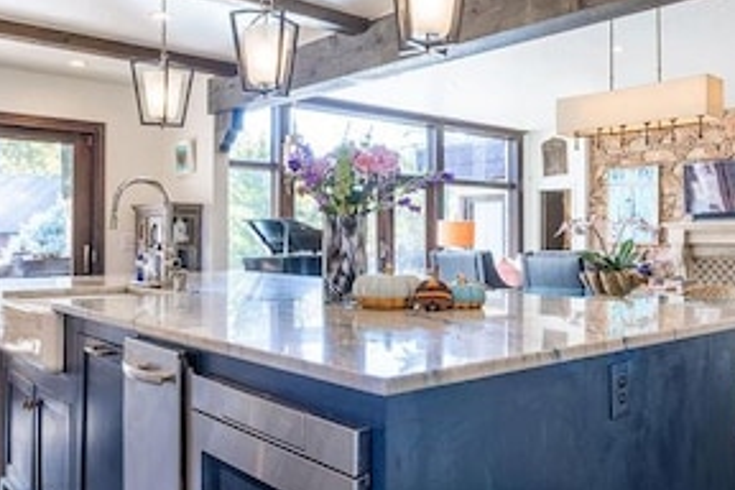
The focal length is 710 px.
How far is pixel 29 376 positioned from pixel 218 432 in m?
1.49

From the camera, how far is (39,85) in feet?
19.4

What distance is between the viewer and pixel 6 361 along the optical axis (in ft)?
10.2

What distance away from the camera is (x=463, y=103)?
8.91 meters

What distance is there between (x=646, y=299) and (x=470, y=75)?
5190mm

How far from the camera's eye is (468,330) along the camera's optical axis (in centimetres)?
176

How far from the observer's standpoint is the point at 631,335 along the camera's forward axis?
162cm

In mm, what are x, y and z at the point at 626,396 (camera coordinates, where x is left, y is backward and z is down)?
(-634, -1674, 367)

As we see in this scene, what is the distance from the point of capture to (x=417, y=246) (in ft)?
32.7

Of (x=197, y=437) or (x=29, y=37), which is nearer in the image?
(x=197, y=437)

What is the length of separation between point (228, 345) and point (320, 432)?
0.36 meters

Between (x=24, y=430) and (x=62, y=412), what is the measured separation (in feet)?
1.74

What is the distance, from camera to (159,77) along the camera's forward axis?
376cm

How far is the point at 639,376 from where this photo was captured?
1.71 metres

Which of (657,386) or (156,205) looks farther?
(156,205)

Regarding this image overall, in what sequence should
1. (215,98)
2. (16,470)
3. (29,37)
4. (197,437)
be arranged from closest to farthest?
(197,437), (16,470), (29,37), (215,98)

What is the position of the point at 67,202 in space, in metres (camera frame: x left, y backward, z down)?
(2.47, -6.09, -0.36)

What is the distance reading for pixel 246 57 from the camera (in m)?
3.12

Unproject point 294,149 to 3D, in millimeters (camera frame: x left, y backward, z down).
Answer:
(234, -2387, -324)

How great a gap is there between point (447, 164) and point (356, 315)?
27.3ft

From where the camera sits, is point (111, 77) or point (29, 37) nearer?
point (29, 37)

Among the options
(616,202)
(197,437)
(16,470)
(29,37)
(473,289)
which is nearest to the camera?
(197,437)

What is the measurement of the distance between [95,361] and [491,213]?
30.4 feet
